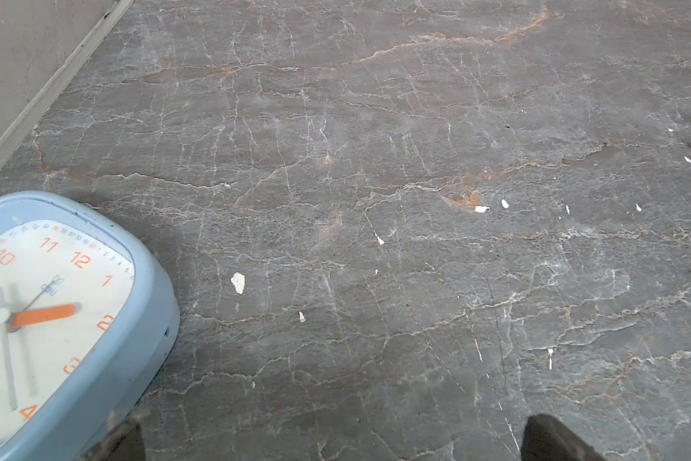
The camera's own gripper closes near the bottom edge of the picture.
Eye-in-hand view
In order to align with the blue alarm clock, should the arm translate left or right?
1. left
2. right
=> 1.
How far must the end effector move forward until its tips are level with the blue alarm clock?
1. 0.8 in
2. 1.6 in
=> 2.
